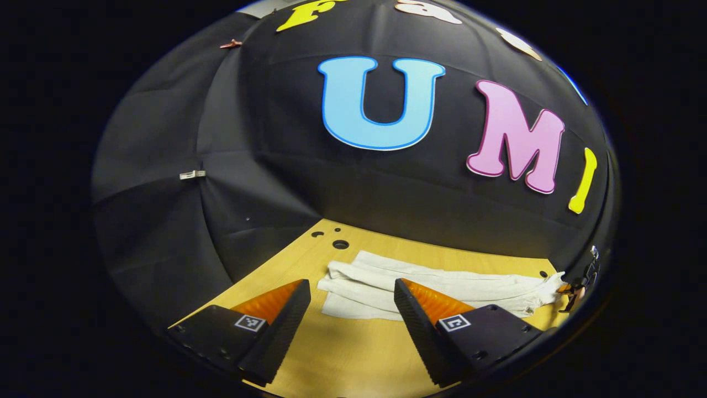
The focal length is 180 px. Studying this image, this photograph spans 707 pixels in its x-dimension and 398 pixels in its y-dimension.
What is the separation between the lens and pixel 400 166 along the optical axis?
0.450 meters

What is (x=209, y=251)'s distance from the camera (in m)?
0.520

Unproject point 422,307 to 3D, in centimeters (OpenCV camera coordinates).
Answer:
(4.7, 8.0, 9.3)

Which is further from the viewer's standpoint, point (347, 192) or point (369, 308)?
point (347, 192)

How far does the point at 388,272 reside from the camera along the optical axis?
45.0 centimetres

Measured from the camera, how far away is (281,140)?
1.733 feet

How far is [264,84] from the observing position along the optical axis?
43.0cm

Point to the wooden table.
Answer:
(354,354)

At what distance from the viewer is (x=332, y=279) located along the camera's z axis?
0.399 metres

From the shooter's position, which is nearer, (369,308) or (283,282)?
(369,308)

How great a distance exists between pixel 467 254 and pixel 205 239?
1.011 m

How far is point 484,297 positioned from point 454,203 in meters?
0.329

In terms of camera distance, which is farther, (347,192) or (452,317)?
(347,192)

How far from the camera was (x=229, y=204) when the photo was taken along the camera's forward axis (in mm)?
581

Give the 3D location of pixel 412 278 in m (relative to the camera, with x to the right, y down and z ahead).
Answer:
(0.163, 0.232, 0.419)

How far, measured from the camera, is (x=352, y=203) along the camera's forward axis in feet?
1.923

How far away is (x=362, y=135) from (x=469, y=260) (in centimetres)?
57.7

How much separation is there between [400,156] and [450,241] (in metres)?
0.371

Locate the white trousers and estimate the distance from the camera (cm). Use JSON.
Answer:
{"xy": [442, 278], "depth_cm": 40.9}
